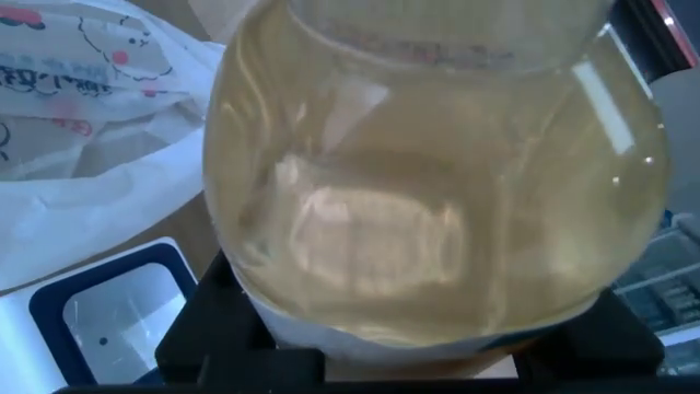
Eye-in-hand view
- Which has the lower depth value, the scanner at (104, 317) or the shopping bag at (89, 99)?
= scanner
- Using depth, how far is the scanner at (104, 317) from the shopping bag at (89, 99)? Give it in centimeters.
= 21.8
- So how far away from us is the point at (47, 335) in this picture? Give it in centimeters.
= 19.1
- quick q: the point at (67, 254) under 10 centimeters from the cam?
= No.
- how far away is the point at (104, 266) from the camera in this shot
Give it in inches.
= 8.8
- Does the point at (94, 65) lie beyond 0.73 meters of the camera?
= No.
